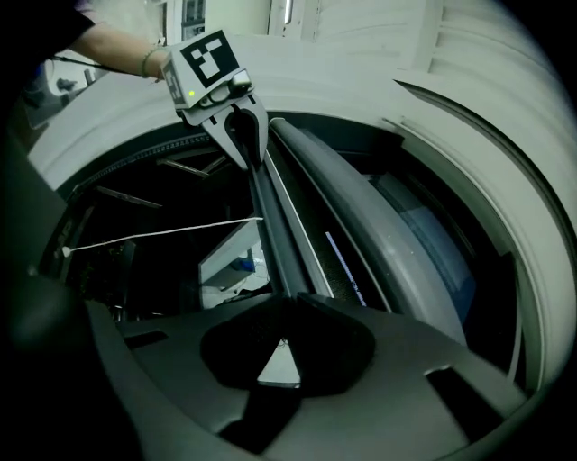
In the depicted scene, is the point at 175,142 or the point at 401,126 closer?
the point at 175,142

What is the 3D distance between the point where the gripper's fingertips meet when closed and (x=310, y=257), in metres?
0.043

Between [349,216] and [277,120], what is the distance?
0.352 metres

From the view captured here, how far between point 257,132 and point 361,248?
20.8cm

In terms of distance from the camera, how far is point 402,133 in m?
0.527

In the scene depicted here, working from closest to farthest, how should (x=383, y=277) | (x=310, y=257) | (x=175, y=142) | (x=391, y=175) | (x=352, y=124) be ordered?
(x=383, y=277) → (x=310, y=257) → (x=175, y=142) → (x=352, y=124) → (x=391, y=175)

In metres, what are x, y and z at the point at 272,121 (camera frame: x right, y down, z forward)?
(-0.048, -0.298, 0.327)

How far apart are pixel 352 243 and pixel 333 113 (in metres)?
0.524

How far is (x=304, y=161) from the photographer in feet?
0.622

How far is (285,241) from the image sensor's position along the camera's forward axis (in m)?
0.139

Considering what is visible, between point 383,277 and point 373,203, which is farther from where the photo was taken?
point 373,203

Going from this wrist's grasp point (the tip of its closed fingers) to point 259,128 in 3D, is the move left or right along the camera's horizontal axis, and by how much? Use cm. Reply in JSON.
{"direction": "left", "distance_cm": 3.8}

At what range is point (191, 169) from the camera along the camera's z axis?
0.355 m

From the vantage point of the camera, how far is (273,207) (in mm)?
157

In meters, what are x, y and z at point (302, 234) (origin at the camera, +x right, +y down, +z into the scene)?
(0.013, 0.008, 0.142)

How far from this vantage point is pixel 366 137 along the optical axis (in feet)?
1.606

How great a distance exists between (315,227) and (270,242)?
52 mm

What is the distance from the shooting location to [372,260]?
120mm

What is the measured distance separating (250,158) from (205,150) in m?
0.262

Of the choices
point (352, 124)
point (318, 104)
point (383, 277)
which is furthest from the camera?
point (352, 124)

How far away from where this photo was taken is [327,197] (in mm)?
153

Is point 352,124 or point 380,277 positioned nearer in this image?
point 380,277

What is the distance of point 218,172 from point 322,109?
0.418 metres

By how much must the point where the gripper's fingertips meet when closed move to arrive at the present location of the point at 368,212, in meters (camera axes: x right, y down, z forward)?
(0.090, -0.068, 0.026)

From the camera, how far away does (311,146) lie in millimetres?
211

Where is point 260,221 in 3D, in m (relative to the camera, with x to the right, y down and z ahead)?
(-0.034, -0.006, 0.152)
